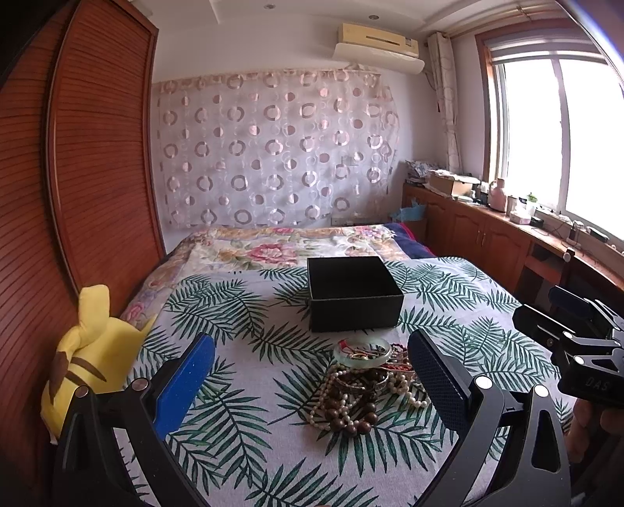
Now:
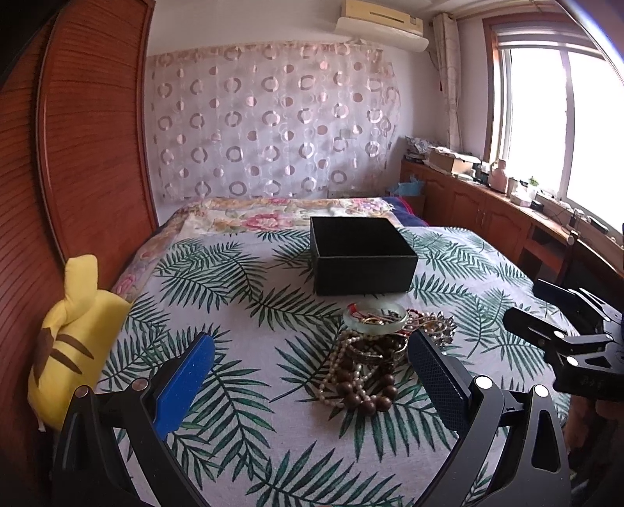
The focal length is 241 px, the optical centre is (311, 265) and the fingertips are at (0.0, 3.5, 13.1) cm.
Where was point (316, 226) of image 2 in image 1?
[312, 267]
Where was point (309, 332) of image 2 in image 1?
[303, 366]
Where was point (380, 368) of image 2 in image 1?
[363, 397]
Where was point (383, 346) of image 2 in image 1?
[368, 377]
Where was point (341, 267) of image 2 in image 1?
[331, 308]
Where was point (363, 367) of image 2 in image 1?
[349, 396]
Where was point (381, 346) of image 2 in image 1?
[367, 378]
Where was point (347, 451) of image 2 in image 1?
[331, 466]
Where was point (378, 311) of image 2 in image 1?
[367, 346]
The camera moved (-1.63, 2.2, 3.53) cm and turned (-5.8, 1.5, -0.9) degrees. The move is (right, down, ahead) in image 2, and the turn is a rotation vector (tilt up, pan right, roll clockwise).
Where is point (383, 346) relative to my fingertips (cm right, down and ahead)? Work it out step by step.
Same point in image 1: (368, 377)
Lens distortion: large, but it has little effect on this depth
With the camera's turn undone = (368, 377) rotated by (5.8, -1.5, 0.9) degrees = (358, 349)
Parallax in x = 358 - 383 = -25 px
Pixels from centre = 358 - 311 = 47 px
Depth = (focal length * move right - pixels from centre * move ahead) / parallax = (241 * (-1.63) - 47 * 3.53) / (-25) = (-392.83 - 165.91) / (-25) = -558.74 / (-25) = 22.3 cm
Right of the camera ~ 7.2 cm
Down from the camera ~ 8.1 cm
Offset = (right, down, depth) - fingertips = (7.2, 8.1, 22.3) - (0.0, 3.5, 13.1) = (7.2, 4.6, 9.2) cm
Between the fingers? no
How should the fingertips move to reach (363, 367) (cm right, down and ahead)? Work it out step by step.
Same point in image 1: (349, 396)
Lens distortion: large, but it has little effect on this depth
With the camera's turn undone = (349, 396) rotated by (5.8, -1.5, 0.9) degrees = (339, 366)
Parallax in x = 339 - 363 = -24 px
Pixels from centre = 339 - 311 = 28 px
Depth = (focal length * move right - pixels from centre * move ahead) / parallax = (241 * (-1.63) - 28 * 3.53) / (-24) = (-392.83 - 98.84) / (-24) = -491.67 / (-24) = 20.5 cm
Right of the camera ~ 4.8 cm
Down from the camera ~ 9.4 cm
Offset = (right, down, depth) - fingertips = (4.8, 9.4, 20.5) - (0.0, 3.5, 13.1) = (4.8, 5.9, 7.4) cm
Between the fingers? no
